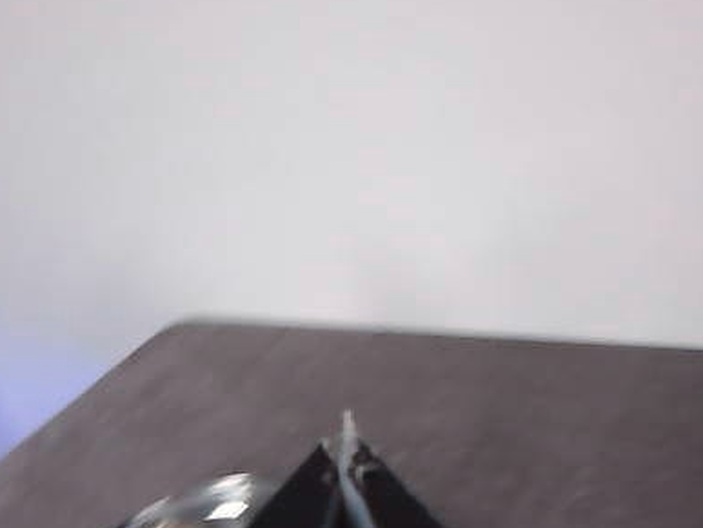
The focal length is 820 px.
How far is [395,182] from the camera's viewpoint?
0.916 metres

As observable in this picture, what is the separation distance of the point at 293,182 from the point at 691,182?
0.445m

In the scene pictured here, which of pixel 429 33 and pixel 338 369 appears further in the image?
pixel 338 369

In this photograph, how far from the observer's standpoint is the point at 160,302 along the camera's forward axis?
1.234 m

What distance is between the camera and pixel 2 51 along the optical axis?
1.108 m

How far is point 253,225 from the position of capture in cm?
105.7

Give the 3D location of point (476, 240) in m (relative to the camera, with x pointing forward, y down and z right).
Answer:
(0.901, -0.026, 0.138)

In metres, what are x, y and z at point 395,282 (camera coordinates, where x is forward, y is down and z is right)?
(0.991, 0.022, 0.053)

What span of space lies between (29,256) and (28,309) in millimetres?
133

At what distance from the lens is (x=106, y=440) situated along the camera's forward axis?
37.60 inches

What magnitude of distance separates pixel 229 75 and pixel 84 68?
0.226m

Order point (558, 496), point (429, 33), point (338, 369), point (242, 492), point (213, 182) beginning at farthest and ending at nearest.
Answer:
point (213, 182), point (338, 369), point (429, 33), point (558, 496), point (242, 492)

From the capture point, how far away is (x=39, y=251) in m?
1.309

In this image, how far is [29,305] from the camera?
1404mm

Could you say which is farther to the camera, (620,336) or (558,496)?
(620,336)

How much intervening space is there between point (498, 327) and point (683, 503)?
13.20 inches

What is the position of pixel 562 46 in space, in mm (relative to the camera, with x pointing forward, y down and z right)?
(751, -196, 189)

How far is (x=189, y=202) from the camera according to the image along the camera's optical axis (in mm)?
1090

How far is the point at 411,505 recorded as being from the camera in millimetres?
104

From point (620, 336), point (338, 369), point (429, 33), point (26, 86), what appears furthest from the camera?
point (26, 86)

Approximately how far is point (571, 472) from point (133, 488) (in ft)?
1.478

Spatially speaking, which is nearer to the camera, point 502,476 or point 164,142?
point 502,476

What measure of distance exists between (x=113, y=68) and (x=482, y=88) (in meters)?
0.483
